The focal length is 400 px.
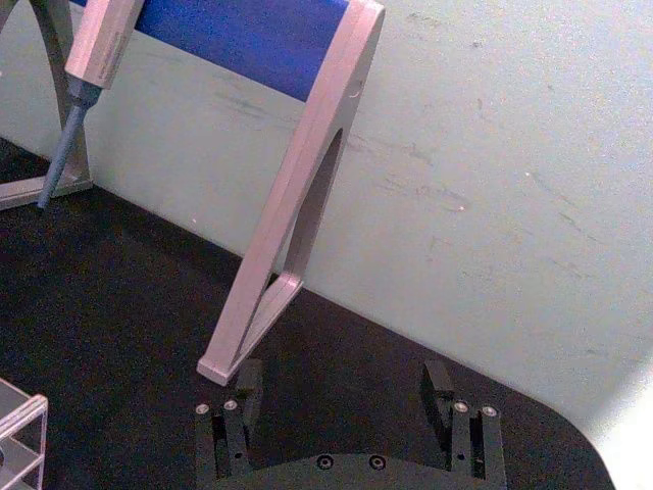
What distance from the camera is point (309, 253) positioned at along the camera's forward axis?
40.0cm

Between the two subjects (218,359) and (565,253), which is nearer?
(218,359)

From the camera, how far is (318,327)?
15.64 inches

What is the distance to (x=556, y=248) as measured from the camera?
0.371 m

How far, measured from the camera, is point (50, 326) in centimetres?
29.0

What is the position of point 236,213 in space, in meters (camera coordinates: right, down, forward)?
(-0.099, -0.036, 0.454)

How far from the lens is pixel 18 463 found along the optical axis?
0.584ft

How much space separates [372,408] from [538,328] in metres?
0.195

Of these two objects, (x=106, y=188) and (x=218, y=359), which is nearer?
(x=218, y=359)

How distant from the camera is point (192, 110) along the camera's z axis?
0.425 meters

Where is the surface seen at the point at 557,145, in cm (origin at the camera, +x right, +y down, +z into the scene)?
(20.1, -8.6, 34.3)

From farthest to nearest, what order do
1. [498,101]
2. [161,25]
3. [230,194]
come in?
[230,194], [498,101], [161,25]

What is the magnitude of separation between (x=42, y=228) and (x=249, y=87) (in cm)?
24.1

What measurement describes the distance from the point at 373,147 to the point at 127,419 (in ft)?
0.977

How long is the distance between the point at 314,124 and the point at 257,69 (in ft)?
0.182

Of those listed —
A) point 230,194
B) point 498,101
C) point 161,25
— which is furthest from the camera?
point 230,194

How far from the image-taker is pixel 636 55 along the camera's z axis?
30.9cm

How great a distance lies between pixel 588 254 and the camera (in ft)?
1.199

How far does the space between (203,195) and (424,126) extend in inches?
9.92

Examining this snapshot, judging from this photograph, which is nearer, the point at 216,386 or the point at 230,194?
the point at 216,386

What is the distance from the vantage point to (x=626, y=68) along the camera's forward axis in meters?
0.313

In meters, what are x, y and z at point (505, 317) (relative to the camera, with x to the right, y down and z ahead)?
(0.184, 0.074, 0.405)

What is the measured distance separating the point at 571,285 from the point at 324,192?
9.91 inches
